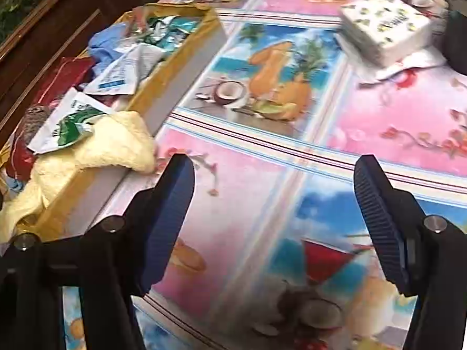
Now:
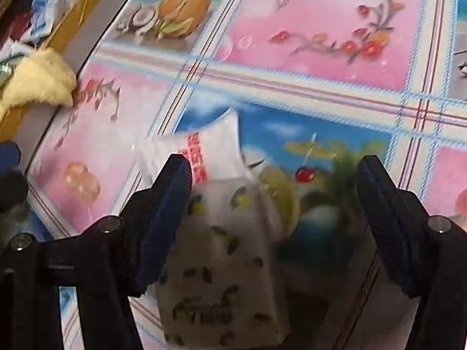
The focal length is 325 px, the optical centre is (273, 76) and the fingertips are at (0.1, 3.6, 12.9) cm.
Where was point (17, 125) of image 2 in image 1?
[87, 185]
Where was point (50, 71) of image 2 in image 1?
[136, 136]
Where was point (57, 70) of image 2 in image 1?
[141, 135]
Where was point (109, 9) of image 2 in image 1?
[189, 76]
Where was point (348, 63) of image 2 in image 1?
[449, 159]
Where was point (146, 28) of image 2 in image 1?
[238, 104]
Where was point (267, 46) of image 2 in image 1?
[380, 140]
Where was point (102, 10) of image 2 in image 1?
[183, 77]
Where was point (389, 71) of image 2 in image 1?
out of view
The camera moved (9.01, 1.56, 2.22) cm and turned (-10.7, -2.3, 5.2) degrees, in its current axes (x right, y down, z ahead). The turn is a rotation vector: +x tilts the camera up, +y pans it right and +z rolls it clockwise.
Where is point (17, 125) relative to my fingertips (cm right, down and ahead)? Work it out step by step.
Match in image 1: (87, 185)
Lens distortion: too large to triangulate
Estimated depth ≈ 21.5 cm
Right of the camera ≈ -22.3 cm
Down from the camera ≈ 4.3 cm
From the fingertips = (right, down, depth) − fingertips = (-22.3, 4.3, 21.5) − (0.1, 3.6, 12.9) = (-22.4, 0.7, 8.6) cm
If I closed now, would that point be between the fingertips? no
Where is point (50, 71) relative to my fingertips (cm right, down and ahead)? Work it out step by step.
Match in image 1: (136, 136)
Lens distortion: too large to triangulate
Estimated depth ≈ 22.1 cm
Right of the camera ≈ -18.3 cm
Down from the camera ≈ -0.4 cm
From the fingertips = (right, down, depth) − fingertips = (-18.3, -0.4, 22.1) − (0.1, 3.6, 12.9) = (-18.4, -4.0, 9.2) cm
If I closed now, would that point be between the fingertips? no
